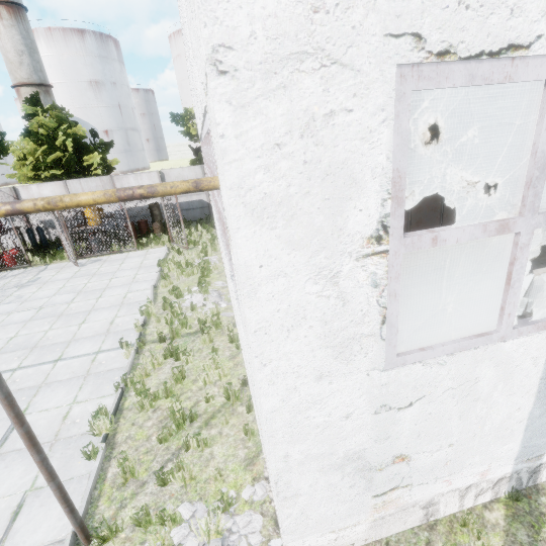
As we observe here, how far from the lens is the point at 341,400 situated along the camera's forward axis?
305 centimetres

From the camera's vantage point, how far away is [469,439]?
3705 millimetres

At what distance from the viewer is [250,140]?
209cm

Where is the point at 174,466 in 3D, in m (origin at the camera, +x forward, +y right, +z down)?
(5.40, -1.65, 3.26)

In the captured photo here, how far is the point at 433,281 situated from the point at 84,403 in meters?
10.3

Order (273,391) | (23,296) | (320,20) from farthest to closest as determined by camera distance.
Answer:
(23,296), (273,391), (320,20)

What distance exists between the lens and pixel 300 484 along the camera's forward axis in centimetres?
335

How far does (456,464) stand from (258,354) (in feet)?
10.3

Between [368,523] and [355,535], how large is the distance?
0.24 metres

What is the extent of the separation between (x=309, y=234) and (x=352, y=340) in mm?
1071

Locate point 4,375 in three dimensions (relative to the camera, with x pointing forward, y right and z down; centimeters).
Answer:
(844, -686, 264)

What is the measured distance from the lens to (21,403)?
733 cm

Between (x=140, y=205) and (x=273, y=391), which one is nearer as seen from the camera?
(x=273, y=391)

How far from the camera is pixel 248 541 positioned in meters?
4.20

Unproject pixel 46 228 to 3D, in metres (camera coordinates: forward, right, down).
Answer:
(21.96, -14.94, -2.93)

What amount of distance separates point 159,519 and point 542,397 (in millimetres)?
5208

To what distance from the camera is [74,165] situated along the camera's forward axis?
22097mm

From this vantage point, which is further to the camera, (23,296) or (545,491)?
(23,296)

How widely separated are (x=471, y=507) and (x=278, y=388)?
3724 millimetres

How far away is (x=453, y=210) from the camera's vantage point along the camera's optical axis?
10.1 m

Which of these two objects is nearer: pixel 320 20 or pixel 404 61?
pixel 320 20

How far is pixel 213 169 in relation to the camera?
5693 millimetres

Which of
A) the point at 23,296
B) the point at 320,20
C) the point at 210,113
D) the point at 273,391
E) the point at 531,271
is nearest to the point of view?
the point at 320,20
